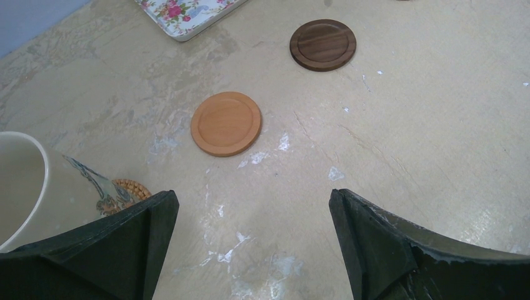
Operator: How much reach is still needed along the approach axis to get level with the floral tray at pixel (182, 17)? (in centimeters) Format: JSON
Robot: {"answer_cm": 36.5}
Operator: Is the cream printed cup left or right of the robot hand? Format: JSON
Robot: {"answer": "left"}
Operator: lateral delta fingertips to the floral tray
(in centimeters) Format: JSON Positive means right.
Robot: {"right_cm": -13.0}
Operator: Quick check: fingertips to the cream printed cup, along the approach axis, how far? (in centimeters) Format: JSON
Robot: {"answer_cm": 1.8}
